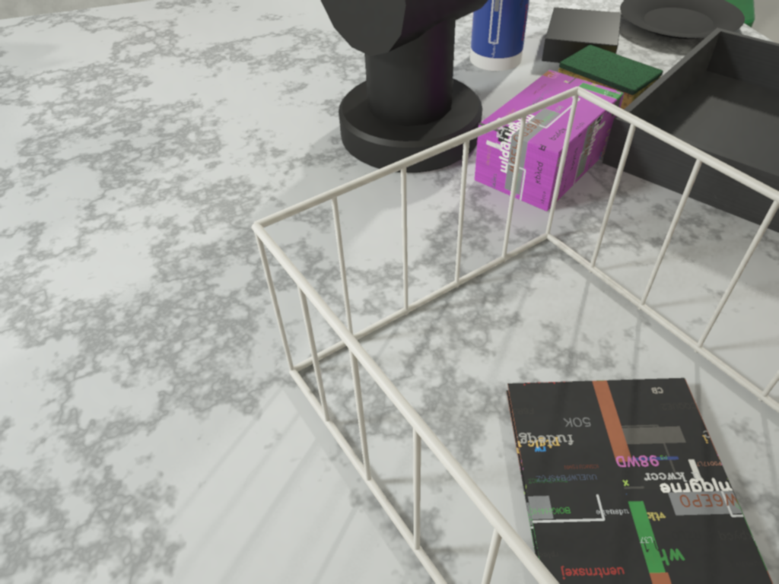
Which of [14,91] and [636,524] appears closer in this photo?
[636,524]

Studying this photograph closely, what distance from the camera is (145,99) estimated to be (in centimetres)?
69.3

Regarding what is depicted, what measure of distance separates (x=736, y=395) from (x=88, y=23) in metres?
0.905

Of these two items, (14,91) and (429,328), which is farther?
(14,91)

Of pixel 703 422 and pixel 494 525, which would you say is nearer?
pixel 494 525

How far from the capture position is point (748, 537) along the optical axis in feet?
1.066

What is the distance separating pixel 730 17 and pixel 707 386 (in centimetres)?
59.3

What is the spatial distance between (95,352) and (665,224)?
0.466 m

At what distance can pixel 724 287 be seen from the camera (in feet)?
1.521

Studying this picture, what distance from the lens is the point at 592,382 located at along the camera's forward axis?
0.397 meters

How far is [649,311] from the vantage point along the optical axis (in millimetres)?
443

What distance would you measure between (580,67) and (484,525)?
51.4 cm

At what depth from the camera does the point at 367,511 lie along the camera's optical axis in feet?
1.152

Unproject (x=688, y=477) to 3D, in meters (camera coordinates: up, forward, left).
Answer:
(-0.107, 0.349, -0.173)

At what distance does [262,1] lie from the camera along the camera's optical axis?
88.1 centimetres

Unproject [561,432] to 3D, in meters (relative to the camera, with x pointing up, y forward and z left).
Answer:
(-0.086, 0.372, -0.106)

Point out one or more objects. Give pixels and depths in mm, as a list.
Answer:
- box (545, 140): 501 mm
- sponge (611, 71): 648 mm

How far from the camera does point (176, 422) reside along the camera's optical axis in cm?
39.7
